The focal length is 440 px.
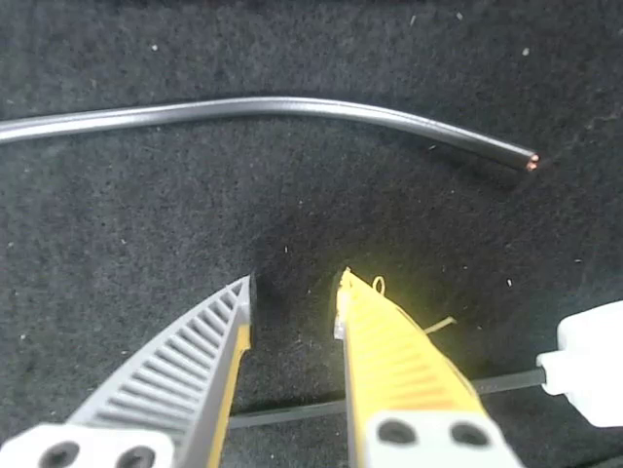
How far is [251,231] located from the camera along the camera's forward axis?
0.120 metres

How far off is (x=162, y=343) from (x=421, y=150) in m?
0.080

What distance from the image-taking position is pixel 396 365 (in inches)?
3.59

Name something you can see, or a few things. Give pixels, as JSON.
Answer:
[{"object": "black cable", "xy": [273, 106]}]

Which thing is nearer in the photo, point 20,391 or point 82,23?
point 82,23

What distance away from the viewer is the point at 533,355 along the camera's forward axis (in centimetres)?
13.4

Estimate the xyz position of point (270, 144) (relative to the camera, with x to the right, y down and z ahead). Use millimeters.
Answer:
(-8, -21, 115)

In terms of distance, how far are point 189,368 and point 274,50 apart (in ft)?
0.249

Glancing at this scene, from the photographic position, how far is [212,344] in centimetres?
9.9

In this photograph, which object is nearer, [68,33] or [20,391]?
[68,33]

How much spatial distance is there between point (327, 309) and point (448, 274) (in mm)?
36

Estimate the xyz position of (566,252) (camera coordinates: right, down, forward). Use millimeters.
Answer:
(75, 7, 126)

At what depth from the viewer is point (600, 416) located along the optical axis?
0.116 metres

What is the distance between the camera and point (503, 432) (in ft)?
0.462

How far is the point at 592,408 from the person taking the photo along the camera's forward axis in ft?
0.384

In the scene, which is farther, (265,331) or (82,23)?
(265,331)

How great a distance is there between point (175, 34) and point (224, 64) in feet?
0.043

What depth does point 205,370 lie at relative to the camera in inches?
3.56
